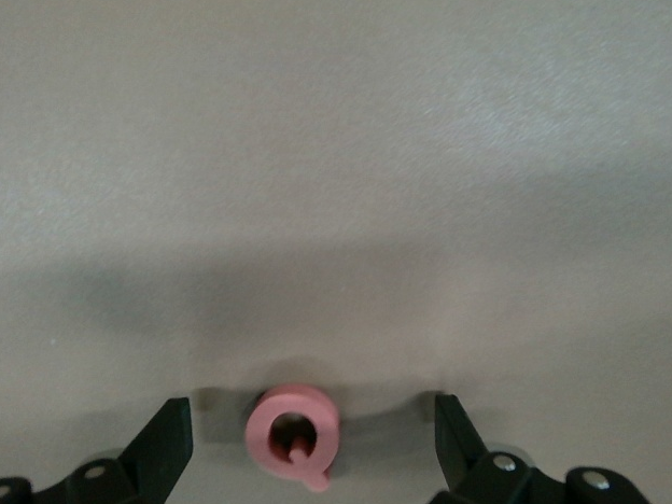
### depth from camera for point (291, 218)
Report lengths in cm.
14.3 centimetres

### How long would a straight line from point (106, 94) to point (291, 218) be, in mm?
76 millimetres

